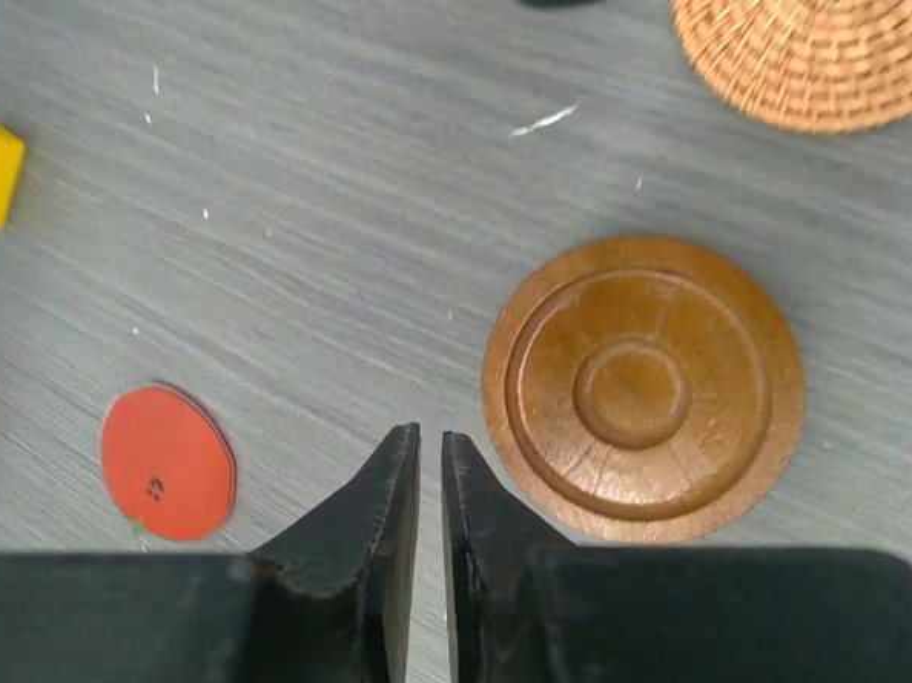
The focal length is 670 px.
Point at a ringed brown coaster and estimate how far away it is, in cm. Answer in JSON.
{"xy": [644, 379], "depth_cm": 23.3}
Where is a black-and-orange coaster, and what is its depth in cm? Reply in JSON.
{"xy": [165, 452], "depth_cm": 33.3}
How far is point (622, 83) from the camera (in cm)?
23.2
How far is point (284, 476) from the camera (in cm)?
30.8
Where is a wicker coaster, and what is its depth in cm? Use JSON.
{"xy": [825, 65], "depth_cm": 20.3}
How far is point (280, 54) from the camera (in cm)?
28.2
